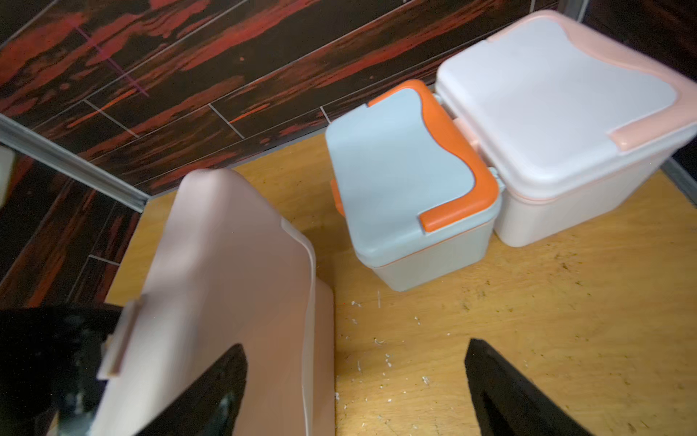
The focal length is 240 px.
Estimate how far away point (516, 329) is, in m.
0.292
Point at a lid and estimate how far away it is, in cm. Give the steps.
Position in the image: (417, 185)
Endpoints: (340, 196), (467, 143)
Size in the image = sqrt((467 - 340)**2 + (196 - 143)**2) = 138 px
Actual size ~ 14.2 cm
Distance from the camera = focal length * actual size / size in the image = 240 * 14.2 / 138 = 24.7 cm
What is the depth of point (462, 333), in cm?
31.0
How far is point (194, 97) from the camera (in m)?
0.543
